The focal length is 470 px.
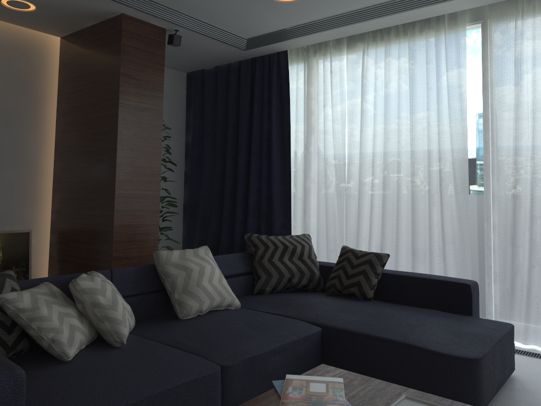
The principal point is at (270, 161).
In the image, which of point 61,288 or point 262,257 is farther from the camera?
point 262,257

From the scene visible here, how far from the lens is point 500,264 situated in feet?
11.5

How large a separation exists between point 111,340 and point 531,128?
10.2 ft

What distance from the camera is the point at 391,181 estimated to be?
4.13m

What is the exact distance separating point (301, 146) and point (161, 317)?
2.46 meters

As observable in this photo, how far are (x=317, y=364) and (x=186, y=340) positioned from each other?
2.54ft

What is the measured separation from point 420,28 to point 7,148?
12.7ft

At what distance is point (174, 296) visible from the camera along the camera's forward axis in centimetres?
274

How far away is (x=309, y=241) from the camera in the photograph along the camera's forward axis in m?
3.82

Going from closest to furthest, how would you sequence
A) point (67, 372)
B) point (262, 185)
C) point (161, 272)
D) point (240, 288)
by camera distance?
point (67, 372) < point (161, 272) < point (240, 288) < point (262, 185)

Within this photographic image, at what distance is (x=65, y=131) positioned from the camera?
172 inches

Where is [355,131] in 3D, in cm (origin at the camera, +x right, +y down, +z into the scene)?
(80, -28, 438)

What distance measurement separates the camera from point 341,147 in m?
4.46

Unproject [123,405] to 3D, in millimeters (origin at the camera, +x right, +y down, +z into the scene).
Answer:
(-522, 869, 1660)

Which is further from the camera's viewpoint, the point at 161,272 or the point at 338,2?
the point at 338,2

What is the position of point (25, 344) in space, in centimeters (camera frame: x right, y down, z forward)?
(-110, 82, 210)

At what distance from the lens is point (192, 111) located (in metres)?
5.66

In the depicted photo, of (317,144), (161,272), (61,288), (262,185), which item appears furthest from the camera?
(262,185)

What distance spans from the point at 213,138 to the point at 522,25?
3329 mm

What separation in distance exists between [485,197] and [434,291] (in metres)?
0.99

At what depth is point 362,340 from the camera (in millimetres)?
2576

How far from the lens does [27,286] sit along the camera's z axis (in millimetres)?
2311

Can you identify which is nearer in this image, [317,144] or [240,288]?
[240,288]
